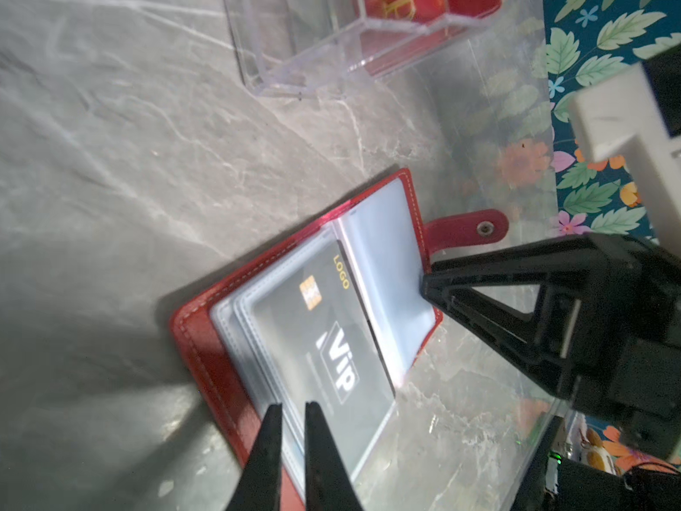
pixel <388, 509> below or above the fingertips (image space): below
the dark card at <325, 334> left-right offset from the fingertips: 13 millimeters right
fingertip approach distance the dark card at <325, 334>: 40 millimeters
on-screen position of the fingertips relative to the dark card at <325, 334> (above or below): below
